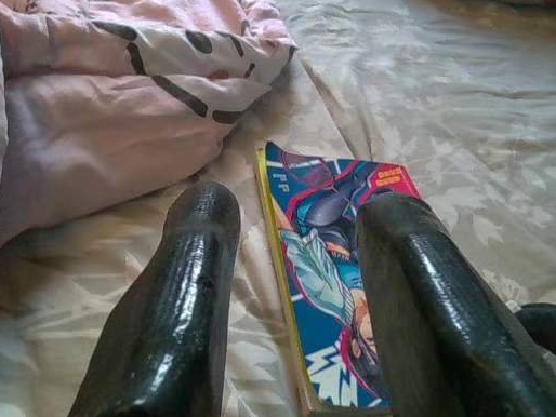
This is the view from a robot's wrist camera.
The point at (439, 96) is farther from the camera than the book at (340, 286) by 24.3 cm.
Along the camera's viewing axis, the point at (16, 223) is 23.3 cm out.
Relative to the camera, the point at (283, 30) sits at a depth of 47.5 cm.
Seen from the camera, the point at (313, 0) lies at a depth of 63.3 cm.
